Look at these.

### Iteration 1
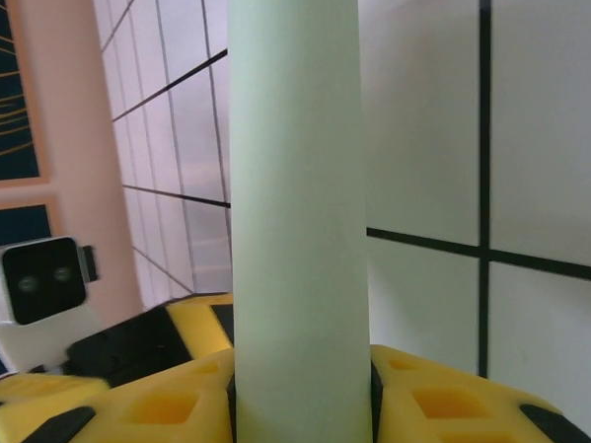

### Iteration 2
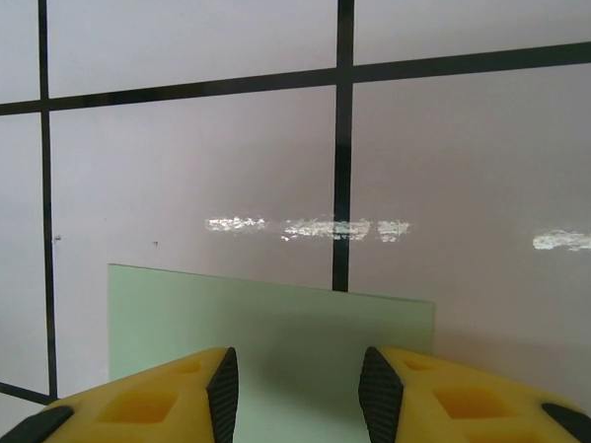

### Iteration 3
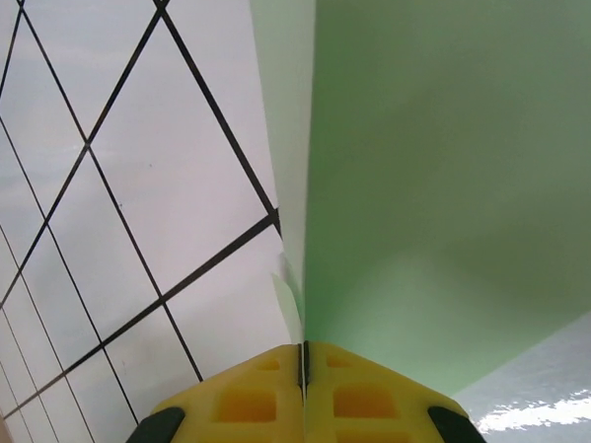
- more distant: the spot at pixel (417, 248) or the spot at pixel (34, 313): the spot at pixel (34, 313)
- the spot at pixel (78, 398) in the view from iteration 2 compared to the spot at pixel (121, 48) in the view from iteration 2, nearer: the spot at pixel (78, 398) in the view from iteration 2
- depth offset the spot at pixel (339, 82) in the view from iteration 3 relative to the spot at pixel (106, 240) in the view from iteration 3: -115mm
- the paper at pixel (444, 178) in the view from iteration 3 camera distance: 107mm
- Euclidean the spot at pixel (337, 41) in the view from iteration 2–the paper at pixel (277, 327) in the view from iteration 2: 71mm
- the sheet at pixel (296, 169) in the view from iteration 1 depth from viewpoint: 66mm
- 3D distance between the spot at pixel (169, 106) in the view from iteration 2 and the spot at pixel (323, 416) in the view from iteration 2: 92mm
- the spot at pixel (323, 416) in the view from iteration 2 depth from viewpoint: 97mm
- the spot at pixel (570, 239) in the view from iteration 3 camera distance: 92mm
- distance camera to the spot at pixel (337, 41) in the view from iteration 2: 90mm
